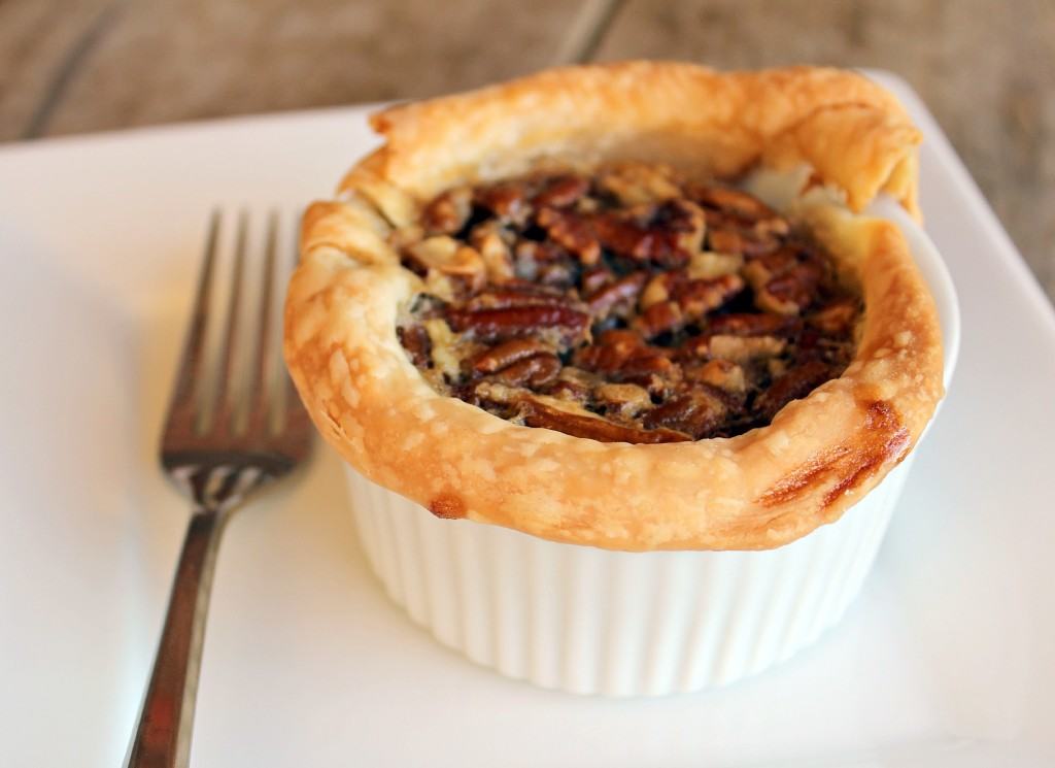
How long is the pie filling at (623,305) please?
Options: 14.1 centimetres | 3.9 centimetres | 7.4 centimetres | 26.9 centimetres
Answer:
7.4 centimetres
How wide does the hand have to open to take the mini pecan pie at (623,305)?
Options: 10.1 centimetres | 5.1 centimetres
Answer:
10.1 centimetres
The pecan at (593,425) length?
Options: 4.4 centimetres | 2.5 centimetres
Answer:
2.5 centimetres
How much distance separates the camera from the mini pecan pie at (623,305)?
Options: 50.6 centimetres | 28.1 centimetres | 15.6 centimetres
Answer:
28.1 centimetres
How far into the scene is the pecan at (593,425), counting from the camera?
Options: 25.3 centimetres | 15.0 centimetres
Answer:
25.3 centimetres
